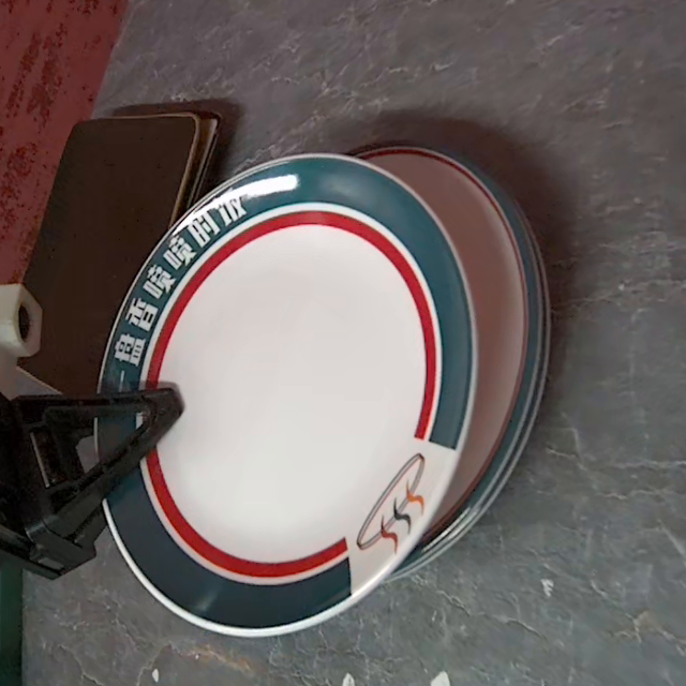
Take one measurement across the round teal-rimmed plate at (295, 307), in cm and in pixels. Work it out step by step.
Actual size ≈ 19.9 cm
Opposite edges: (281, 160), (297, 629)
Size in pixels = √((297 − 281)² + (629 − 160)²) = 469 px
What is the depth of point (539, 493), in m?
0.284
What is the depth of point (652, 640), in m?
0.244
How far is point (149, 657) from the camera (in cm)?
42.7
